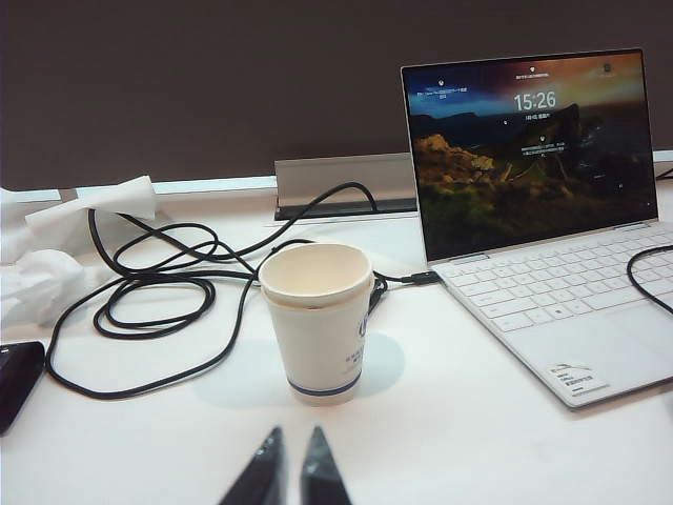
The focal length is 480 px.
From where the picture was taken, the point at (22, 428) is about 0.318 m away.
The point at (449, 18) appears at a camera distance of 0.639 m.
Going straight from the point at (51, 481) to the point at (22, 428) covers 0.059 m.
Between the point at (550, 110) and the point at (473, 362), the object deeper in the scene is the point at (550, 110).
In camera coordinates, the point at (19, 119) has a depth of 0.660 m.
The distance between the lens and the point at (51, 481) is 0.280 m.
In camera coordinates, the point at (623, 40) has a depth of 0.666 m.
